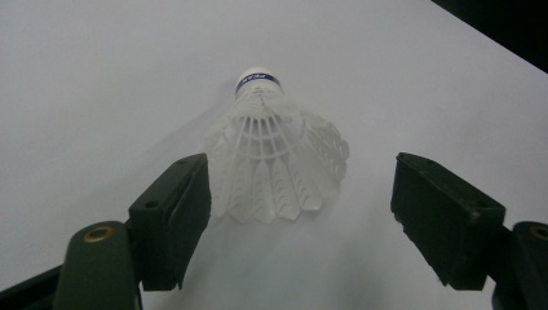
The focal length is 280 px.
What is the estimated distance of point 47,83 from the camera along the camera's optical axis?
5.50 inches

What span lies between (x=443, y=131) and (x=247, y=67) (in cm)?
14.2

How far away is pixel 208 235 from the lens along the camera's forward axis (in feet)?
0.404

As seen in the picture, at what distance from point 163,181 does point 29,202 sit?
3.04 inches

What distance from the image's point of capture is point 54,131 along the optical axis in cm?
12.9

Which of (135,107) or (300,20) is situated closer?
(135,107)

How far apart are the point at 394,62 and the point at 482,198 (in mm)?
178

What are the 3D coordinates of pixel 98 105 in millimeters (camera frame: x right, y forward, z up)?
(-89, 141, 25)

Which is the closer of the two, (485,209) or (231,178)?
(485,209)

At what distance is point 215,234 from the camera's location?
0.124m

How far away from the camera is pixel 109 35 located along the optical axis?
0.164 metres

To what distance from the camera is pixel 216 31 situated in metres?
0.189

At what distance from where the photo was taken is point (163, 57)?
16.7 centimetres

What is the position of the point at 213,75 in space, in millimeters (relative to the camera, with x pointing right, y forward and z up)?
(-37, 170, 48)

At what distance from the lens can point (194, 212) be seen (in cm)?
8.2

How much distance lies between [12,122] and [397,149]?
0.665ft

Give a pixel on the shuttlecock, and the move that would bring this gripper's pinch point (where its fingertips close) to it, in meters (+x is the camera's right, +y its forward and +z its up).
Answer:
(275, 155), offset (-0.009, 0.037, 0.007)

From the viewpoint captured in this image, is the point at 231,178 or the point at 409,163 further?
the point at 231,178
